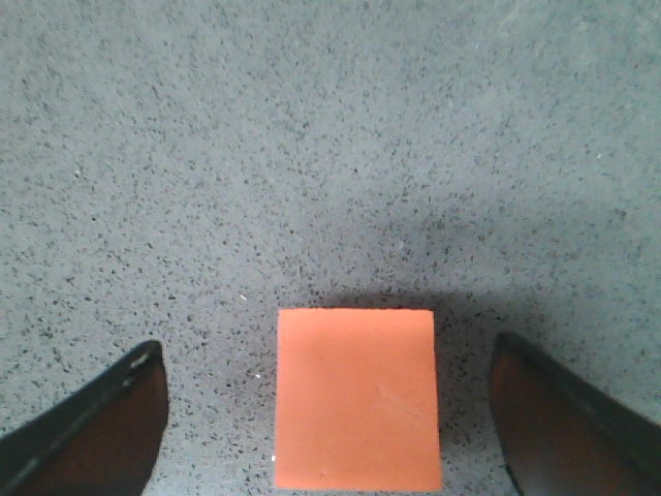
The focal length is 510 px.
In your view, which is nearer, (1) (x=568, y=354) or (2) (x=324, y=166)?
(1) (x=568, y=354)

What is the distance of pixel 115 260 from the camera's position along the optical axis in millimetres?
261

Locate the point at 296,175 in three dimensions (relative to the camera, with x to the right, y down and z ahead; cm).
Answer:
(-1.6, -3.3, 27.7)

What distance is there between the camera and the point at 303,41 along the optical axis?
1.000ft

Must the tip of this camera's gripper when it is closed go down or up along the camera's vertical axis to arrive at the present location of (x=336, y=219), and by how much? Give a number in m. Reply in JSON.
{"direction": "up", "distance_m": 0.041}

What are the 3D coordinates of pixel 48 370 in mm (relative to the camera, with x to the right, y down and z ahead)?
(-132, 64, 243)

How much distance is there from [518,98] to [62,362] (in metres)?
0.28

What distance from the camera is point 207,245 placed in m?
0.26

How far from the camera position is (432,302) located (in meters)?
0.26

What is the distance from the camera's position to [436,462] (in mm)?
177

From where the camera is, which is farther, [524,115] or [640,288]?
[524,115]

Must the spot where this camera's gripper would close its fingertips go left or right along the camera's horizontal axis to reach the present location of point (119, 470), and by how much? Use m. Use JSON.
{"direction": "left", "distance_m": 0.040}

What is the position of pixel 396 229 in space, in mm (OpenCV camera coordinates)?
(36, -3, 268)

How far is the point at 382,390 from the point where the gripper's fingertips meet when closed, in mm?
74

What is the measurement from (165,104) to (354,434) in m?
0.21

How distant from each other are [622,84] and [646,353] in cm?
15.4

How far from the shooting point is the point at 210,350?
24.7 cm

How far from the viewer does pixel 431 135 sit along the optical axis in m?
0.29

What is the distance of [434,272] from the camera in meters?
0.26

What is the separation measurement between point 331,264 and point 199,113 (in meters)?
0.12

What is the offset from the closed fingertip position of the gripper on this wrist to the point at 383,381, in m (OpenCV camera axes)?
(0.018, 0.021, 0.069)

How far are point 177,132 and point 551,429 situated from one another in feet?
0.81

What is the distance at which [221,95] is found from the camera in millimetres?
292

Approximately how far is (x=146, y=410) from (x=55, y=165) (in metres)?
0.22
